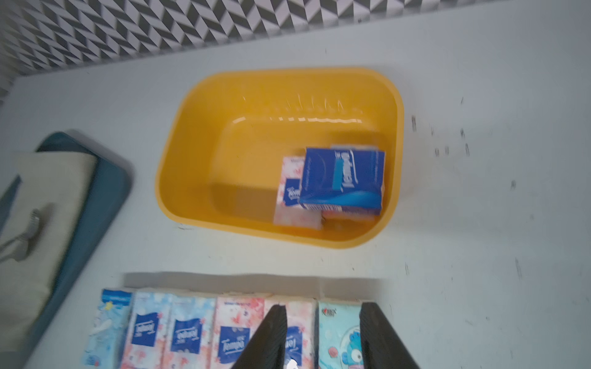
left or right from the gripper to the storage box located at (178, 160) - Left.
gripper-frame up/down to the storage box - Up by 11 mm.
the storage box range from camera - 234 mm.
